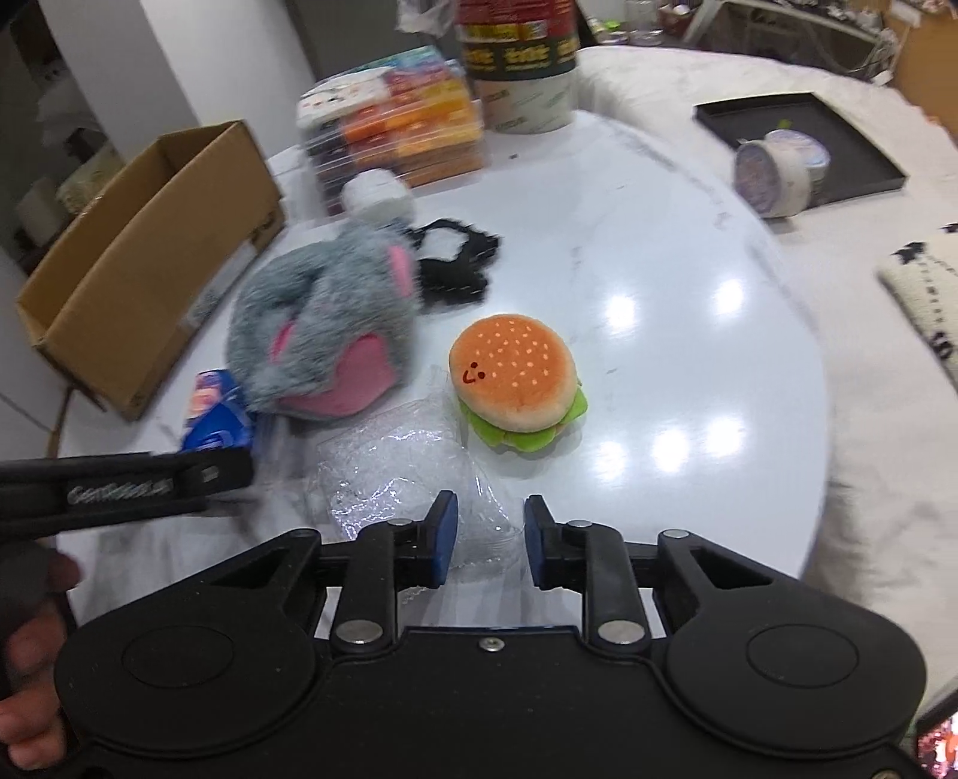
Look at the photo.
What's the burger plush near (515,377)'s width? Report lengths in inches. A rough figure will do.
About 2 inches, judging by the image.
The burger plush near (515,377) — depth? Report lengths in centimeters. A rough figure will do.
It's roughly 17 centimeters from the lens.
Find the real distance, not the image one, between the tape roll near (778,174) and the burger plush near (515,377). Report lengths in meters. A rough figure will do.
Close to 0.65 meters.
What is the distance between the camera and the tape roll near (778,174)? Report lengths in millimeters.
518 millimeters or so.
